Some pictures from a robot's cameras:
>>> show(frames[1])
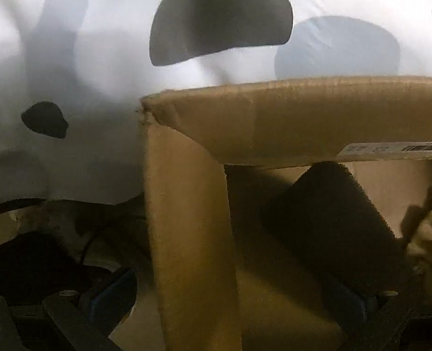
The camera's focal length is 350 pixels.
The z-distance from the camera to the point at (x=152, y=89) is 0.119 m.
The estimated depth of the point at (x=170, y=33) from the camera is 0.108 m.
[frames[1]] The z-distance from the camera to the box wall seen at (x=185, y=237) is 0.091 m.
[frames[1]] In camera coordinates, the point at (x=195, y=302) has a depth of 0.093 m.
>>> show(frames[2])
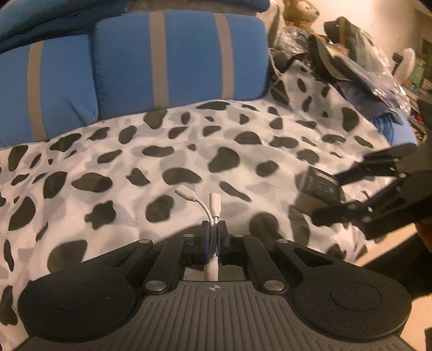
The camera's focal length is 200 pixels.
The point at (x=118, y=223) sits 0.283 m from the camera.
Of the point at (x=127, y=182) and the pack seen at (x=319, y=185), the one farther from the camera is the point at (x=127, y=182).
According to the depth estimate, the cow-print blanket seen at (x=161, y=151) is 0.441 m from the camera.
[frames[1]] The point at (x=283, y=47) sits 0.113 m from the camera.
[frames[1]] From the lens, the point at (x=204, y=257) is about 0.104 m away.
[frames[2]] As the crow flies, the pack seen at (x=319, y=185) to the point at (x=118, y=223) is 0.282 m.
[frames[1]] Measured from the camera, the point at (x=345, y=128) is 0.102 m away.
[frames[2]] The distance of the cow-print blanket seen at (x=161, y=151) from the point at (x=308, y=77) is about 0.554 m.
